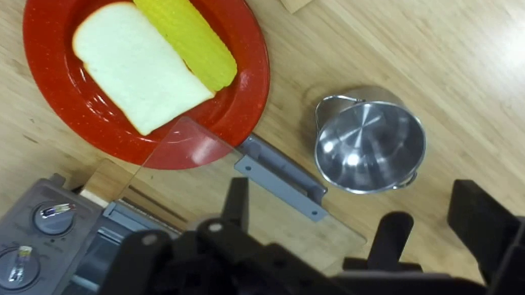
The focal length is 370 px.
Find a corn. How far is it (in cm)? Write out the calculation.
Position in the image: (164, 5)
Edge pixels: (160, 33), (193, 6)
Span in pixels = √((193 − 160)² + (33 − 6)²) = 43 px
Real span ≈ 3.9 cm
Distance from the camera = focal length × real span ÷ span in pixels = 370 × 3.9 ÷ 43 = 33.6 cm
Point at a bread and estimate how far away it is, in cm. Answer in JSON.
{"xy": [135, 66], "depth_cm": 39.4}
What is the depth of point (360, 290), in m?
0.089
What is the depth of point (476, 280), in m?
0.597
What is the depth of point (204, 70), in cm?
36.3
